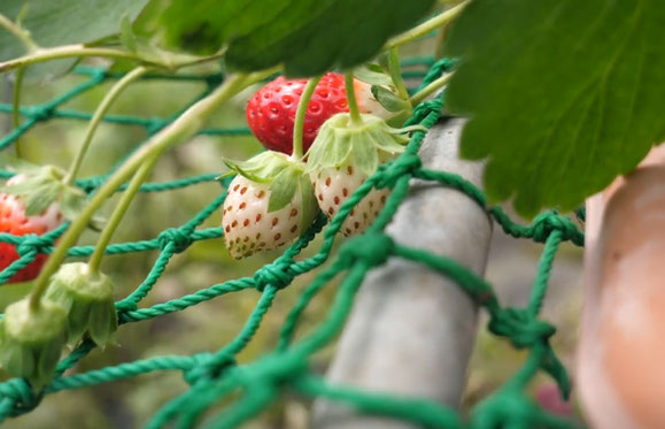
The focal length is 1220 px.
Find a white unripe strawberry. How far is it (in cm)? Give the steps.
Location: (352, 166)
Endpoints: (341, 231), (363, 114)
Size in the image = √((363 - 341)² + (231 - 114)²) = 119 px
Real size ≈ 2.9 cm
Distance from the camera = focal length × real size / size in the image = 1220 × 2.9 / 119 = 29.7 cm
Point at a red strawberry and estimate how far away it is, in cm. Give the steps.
Location: (285, 106)
Endpoints: (247, 122), (371, 92)
Size in the image = √((371 - 247)² + (122 - 92)²) = 128 px
Real size ≈ 3.6 cm
Distance from the camera = focal length × real size / size in the image = 1220 × 3.6 / 128 = 34.3 cm
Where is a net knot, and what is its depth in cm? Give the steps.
Location: (520, 327)
Endpoints: (489, 321), (553, 334)
Size in the image = √((553 - 489)² + (334 - 321)²) = 65 px
Real size ≈ 1.2 cm
Distance from the camera = focal length × real size / size in the image = 1220 × 1.2 / 65 = 22.5 cm
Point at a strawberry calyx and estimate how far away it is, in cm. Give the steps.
Location: (355, 143)
Endpoints: (308, 152), (418, 128)
Size in the image = √((418 - 308)² + (152 - 128)²) = 113 px
Real size ≈ 2.7 cm
Distance from the camera = focal length × real size / size in the image = 1220 × 2.7 / 113 = 29.2 cm
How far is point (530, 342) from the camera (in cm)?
23.2
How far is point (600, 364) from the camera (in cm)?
22.0
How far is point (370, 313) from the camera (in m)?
0.213
